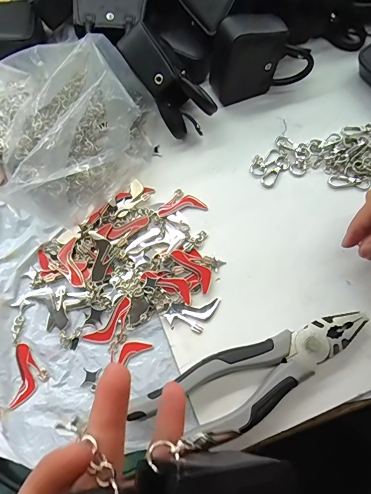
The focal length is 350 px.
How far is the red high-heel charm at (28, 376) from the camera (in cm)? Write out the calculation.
Edges: (23, 342), (15, 409)
Physical size across the view ≈ 5.2 cm
Size in the image = sqrt((23 - 15)^2 + (409 - 342)^2) = 67 px
Depth = focal length * physical size / size in the image = 350 * 5.2 / 67 = 27.2 cm
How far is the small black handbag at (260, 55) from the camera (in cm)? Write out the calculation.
Edges: (211, 61), (313, 61)
Physical size across the view ≈ 10.5 cm
Size in the image = 313 - 211 = 102 px
Depth = focal length * physical size / size in the image = 350 * 10.5 / 102 = 36.0 cm
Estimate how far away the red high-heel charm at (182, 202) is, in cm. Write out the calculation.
Edges: (156, 213), (206, 205)
Physical size across the view ≈ 4.8 cm
Size in the image = sqrt((206 - 156)^2 + (213 - 205)^2) = 51 px
Depth = focal length * physical size / size in the image = 350 * 4.8 / 51 = 32.9 cm
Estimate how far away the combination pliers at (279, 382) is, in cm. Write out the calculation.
Edges: (127, 419), (367, 318)
Physical size across the view ≈ 19.5 cm
Size in the image = sqrt((367 - 127)^2 + (419 - 318)^2) = 260 px
Depth = focal length * physical size / size in the image = 350 * 19.5 / 260 = 26.2 cm
